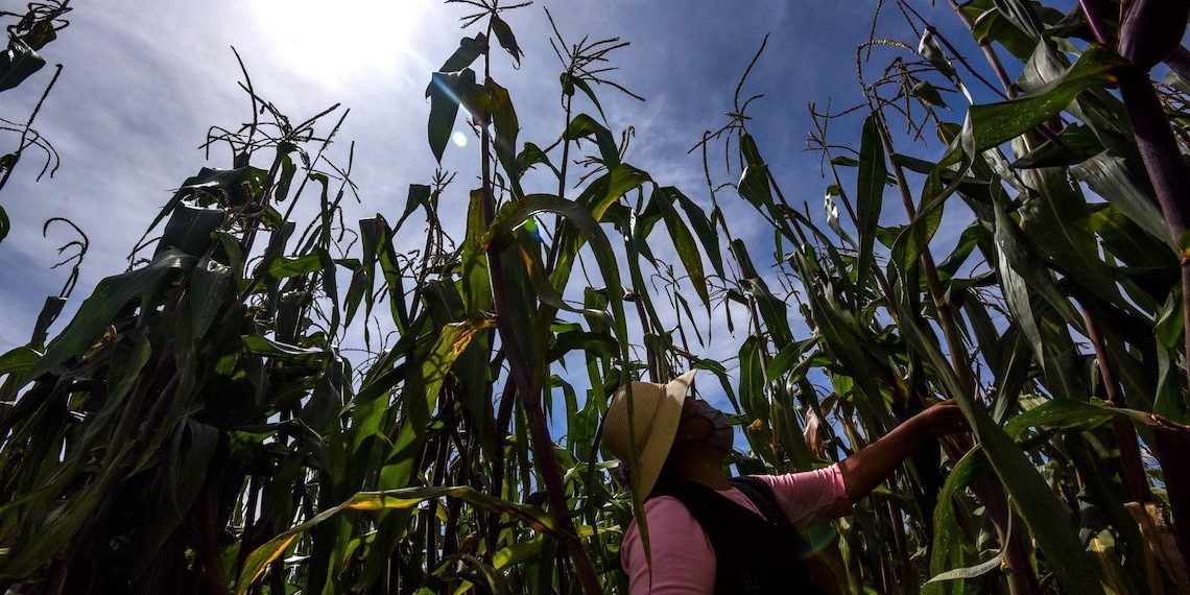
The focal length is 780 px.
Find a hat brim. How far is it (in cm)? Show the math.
Position in the image: (662, 433)
Opposite edges: (640, 499), (690, 371)
Span in pixels = √((690 - 640)² + (499 - 371)²) = 137 px
Real span ≈ 34.9 cm
Depth = focal length · real span / span in pixels = 780 · 34.9 / 137 = 198.7 cm
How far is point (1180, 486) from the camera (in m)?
1.30
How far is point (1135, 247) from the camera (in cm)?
151.4
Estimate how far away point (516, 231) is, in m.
1.62
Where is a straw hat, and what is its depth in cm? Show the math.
Position in the image: (646, 425)
Opposite edges: (634, 490), (660, 384)
Span in pixels = √((660 - 634)² + (490 - 384)²) = 109 px
Real span ≈ 27.4 cm
Depth = focal length · real span / span in pixels = 780 · 27.4 / 109 = 196.1 cm
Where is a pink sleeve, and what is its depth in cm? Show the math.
Position in the image: (810, 494)
Opposite edges: (754, 476), (850, 499)
Span in pixels = √((850 - 754)² + (499 - 476)²) = 99 px
Real span ≈ 27.0 cm
Depth = focal length · real span / span in pixels = 780 · 27.0 / 99 = 212.7 cm
